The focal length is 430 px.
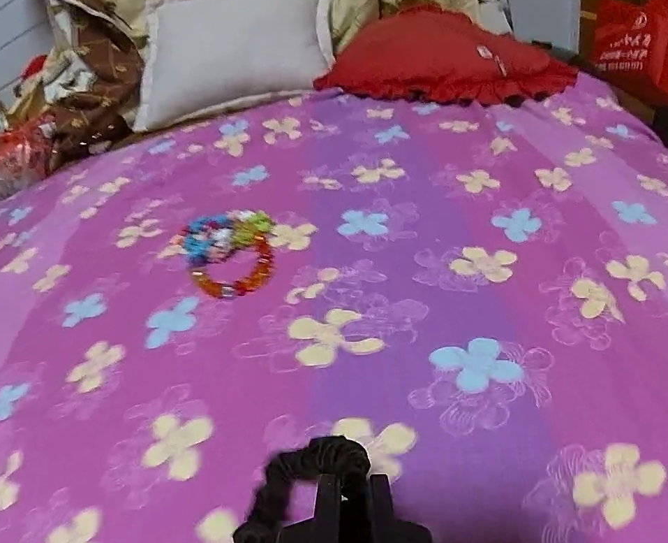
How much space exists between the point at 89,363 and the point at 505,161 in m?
0.38

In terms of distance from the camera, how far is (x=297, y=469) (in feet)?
0.51

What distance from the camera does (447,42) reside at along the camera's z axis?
0.57 m

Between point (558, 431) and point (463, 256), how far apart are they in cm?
13.3

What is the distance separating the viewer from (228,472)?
0.563ft

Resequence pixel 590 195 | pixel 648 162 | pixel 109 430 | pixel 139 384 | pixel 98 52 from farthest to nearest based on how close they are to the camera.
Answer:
1. pixel 98 52
2. pixel 648 162
3. pixel 590 195
4. pixel 139 384
5. pixel 109 430

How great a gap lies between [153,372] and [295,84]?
68.7 centimetres

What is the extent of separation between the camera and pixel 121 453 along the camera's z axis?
0.19 meters

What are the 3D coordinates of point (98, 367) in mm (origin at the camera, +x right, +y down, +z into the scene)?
(-150, 53, 239)

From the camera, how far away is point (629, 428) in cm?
15.8

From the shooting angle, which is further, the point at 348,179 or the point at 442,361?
the point at 348,179

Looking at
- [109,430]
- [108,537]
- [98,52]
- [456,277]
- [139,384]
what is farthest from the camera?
[98,52]

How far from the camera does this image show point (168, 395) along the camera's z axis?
21.2cm

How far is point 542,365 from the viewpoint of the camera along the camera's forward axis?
194 millimetres

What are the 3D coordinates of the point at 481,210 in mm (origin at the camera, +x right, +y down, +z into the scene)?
(110, -50, 312)

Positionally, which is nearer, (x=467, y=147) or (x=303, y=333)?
(x=303, y=333)

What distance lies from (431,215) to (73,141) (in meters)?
0.81

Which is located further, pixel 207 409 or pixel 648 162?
pixel 648 162

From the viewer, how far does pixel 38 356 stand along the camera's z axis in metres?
0.26

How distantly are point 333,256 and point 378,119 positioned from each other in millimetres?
284

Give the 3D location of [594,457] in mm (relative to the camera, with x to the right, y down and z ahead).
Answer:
(115, 74, 150)

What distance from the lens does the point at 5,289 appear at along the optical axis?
35.2 cm

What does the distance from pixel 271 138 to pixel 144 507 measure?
41.7 cm
